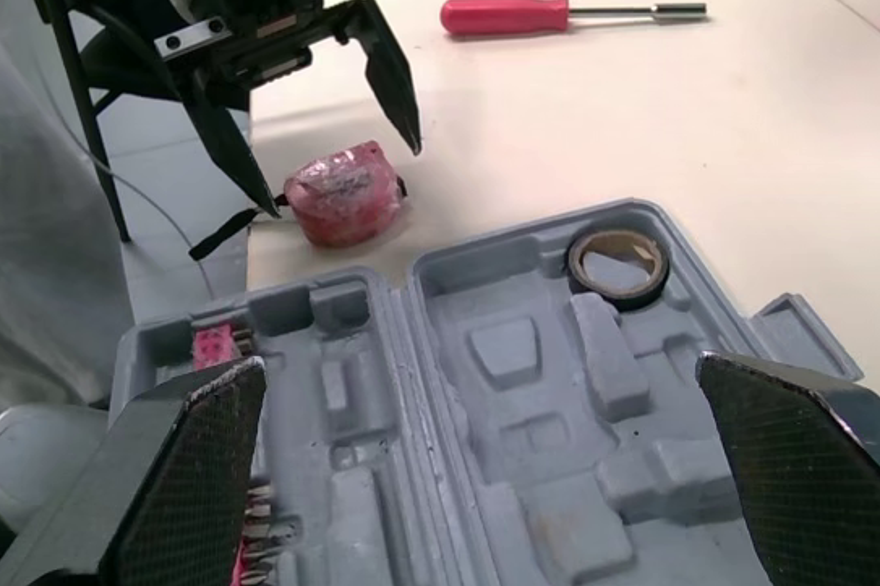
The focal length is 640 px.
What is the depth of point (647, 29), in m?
0.435
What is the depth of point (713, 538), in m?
0.212
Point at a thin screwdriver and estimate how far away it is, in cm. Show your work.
Location: (464, 15)
Endpoints: (441, 16), (705, 16)
Apparent size = 705 − 441 = 264 px
Real size ≈ 18.4 cm
Depth = focal length × real size / apparent size = 640 × 18.4 / 264 = 44.6 cm
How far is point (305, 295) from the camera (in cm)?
27.8
